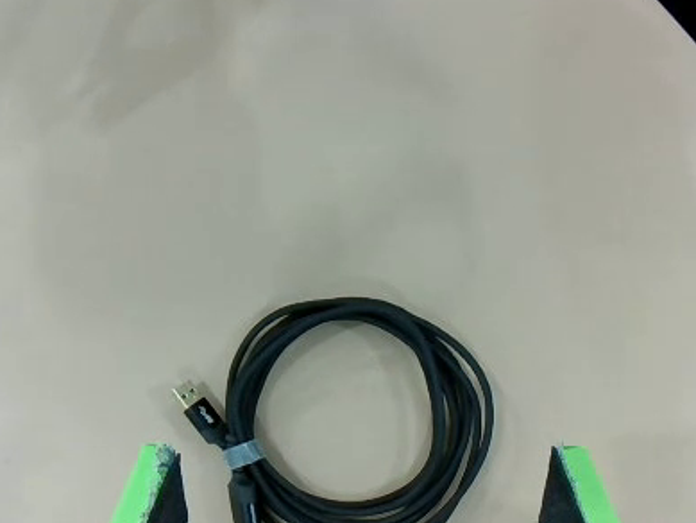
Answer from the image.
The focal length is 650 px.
Checking: how far is the spot at pixel (634,497) from my camera right now (cm)? No need to be exact. Return JSON.
=> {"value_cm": 33}
the spot at pixel (81,2) or the spot at pixel (339,448) nearer to camera
Return JSON.
=> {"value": "spot at pixel (339,448)"}
Quick one: depth of the spot at pixel (380,337) (cm)? No need to be exact. Return JSON.
=> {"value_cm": 35}
Depth check: is the spot at pixel (630,147) in front of the spot at pixel (464,500) from the camera's point of view? Return JSON.
=> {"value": false}
Looking at this photo, what's the depth of the spot at pixel (287,165) (cm)? No need to be exact. Return JSON.
=> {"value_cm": 37}
